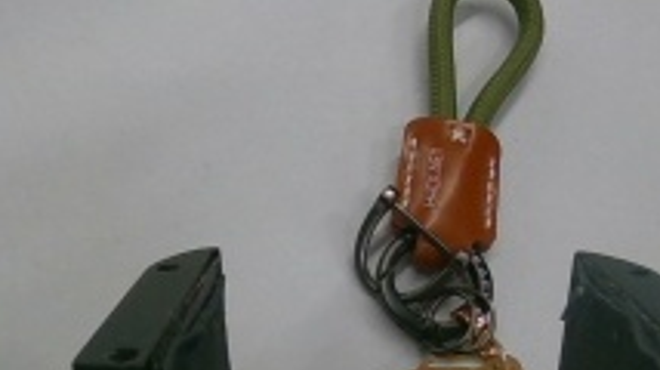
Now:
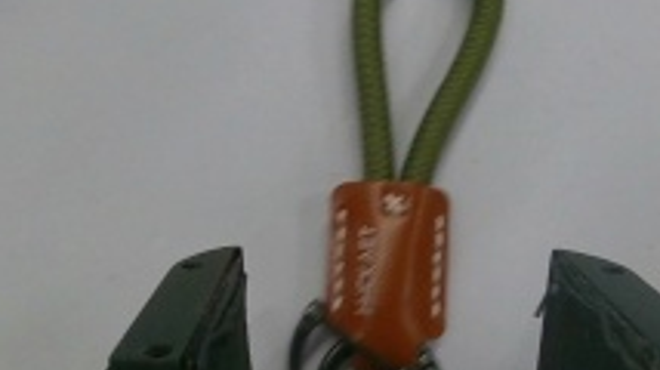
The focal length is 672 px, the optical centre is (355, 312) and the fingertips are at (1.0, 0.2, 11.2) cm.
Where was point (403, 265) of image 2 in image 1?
[465, 180]
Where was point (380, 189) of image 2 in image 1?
[447, 125]
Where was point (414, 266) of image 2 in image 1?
[473, 184]
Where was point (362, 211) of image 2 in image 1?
[431, 138]
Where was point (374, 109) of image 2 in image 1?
[444, 75]
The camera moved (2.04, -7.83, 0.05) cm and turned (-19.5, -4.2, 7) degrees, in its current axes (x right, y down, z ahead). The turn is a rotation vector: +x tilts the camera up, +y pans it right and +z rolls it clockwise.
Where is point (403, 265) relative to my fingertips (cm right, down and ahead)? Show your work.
In image 1: (465, 180)
Lens distortion: small
Corrected for the turn = (465, 180) rotated by (19.5, 4.2, -7) degrees = (501, -108)
Shift in y = -108 − 265 = -373 px
Pixels from centre = -108 − 312 = -420 px
Depth = (focal length × move down − pixels from centre × move ahead) ÷ shift = (672 × (-7.83) − (-420) × 0.05) ÷ (-373) = (-5261.76 − (-21)) ÷ (-373) = -5240.76 ÷ (-373) = 14.1 cm
Right of the camera = (x − centre x) × depth ÷ focal length = (403 − 355) × 14.1 ÷ 672 = 1.0 cm
Down from the camera = (y − centre y) × depth ÷ focal length = (265 − 312) × 14.1 ÷ 672 = -1.0 cm
Offset = (right, down, depth) − fingertips = (1.0, -1.0, 14.1) − (1.0, 0.2, 11.2) = (0.0, -1.2, 2.9) cm
Is that point where the fingertips would close? no
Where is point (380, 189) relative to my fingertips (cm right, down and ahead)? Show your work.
In image 1: (447, 125)
Lens distortion: small
Corrected for the turn = (447, 125) rotated by (19.5, 4.2, -7) degrees = (476, -180)
Shift in y = -180 − 189 = -369 px
Pixels from centre = -180 − 312 = -492 px
Depth = (focal length × move down − pixels from centre × move ahead) ÷ shift = (672 × (-7.83) − (-492) × 0.05) ÷ (-369) = (-5261.76 − (-24.6)) ÷ (-369) = -5237.16 ÷ (-369) = 14.2 cm
Right of the camera = (x − centre x) × depth ÷ focal length = (380 − 355) × 14.2 ÷ 672 = 0.5 cm
Down from the camera = (y − centre y) × depth ÷ focal length = (189 − 312) × 14.2 ÷ 672 = -2.6 cm
Offset = (right, down, depth) − fingertips = (0.5, -2.6, 14.2) − (1.0, 0.2, 11.2) = (-0.5, -2.8, 3.0) cm
Is that point where the fingertips would close? no
